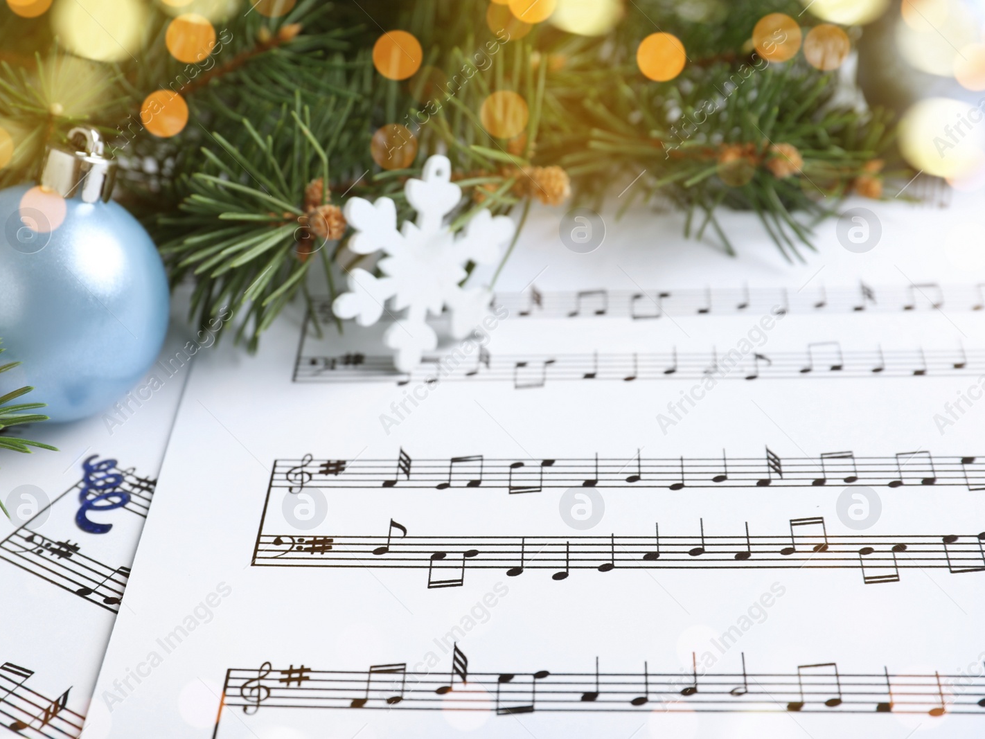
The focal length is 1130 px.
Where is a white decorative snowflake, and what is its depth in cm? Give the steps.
Position in the image: (421, 264)
Endpoints: (394, 363), (449, 162)
Size in pixels = sqrt((449 - 394)^2 + (363 - 162)^2) = 208 px
Physical size: about 5.4 cm
Distance = focal length * physical size / size in pixels = 1130 * 5.4 / 208 = 29.3 cm
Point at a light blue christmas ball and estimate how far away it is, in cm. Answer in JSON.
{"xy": [56, 298], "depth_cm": 26.3}
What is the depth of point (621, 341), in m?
0.31
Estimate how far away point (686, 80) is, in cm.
33.3
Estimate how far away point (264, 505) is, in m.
0.27
